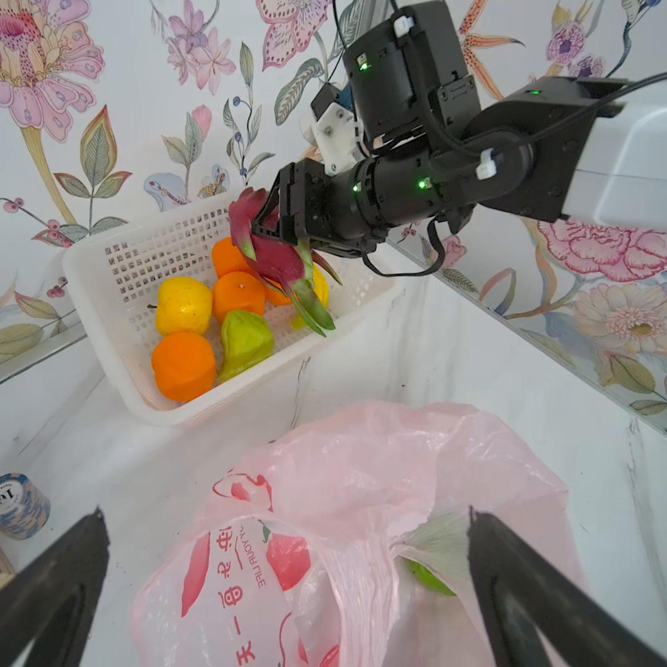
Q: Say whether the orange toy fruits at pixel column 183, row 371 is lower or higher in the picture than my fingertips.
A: higher
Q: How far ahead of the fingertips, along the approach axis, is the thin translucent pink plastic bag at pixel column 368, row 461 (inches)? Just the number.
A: 5.8
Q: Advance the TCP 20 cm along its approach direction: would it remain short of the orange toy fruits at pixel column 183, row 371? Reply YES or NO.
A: YES
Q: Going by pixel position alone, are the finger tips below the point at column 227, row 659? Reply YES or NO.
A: NO
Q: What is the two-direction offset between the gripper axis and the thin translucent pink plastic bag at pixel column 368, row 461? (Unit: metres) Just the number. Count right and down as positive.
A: [0.060, 0.127]
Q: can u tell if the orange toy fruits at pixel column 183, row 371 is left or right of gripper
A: left
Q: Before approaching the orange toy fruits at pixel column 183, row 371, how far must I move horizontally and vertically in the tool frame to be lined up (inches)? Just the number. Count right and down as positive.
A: [-4.5, 5.3]
